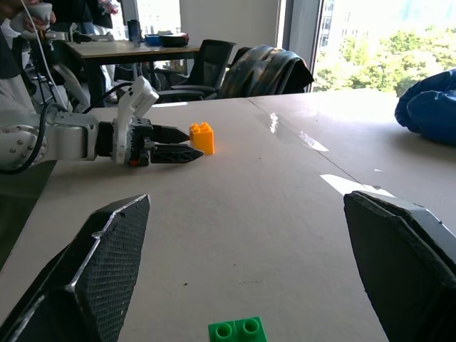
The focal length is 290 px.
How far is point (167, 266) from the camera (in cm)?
24.7
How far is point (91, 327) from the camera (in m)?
0.06
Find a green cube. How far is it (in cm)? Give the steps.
Location: (237, 330)
Edges: (208, 329), (263, 329)
Span in the image = 263 - 208 = 55 px
Physical span ≈ 3.1 cm
Distance = focal length × physical span / span in the image = 290 × 3.1 / 55 = 16.3 cm
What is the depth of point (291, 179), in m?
0.39
